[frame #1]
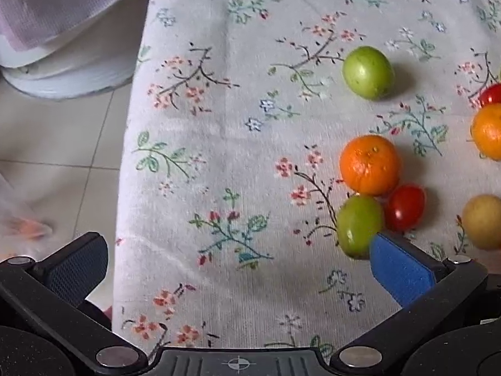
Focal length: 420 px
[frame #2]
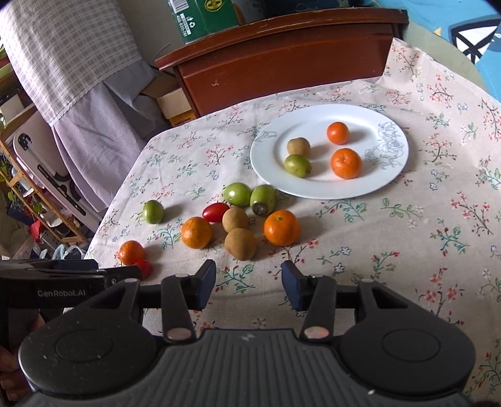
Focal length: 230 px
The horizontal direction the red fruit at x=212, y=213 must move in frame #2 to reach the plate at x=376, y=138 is right.
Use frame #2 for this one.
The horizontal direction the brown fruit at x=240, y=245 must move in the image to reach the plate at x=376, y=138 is right.
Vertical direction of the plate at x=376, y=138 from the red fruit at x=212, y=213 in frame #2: up
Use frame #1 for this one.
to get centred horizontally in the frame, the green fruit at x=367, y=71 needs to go left.
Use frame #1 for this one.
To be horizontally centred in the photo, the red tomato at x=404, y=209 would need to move left.
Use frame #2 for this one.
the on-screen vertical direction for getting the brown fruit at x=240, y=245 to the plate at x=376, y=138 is up
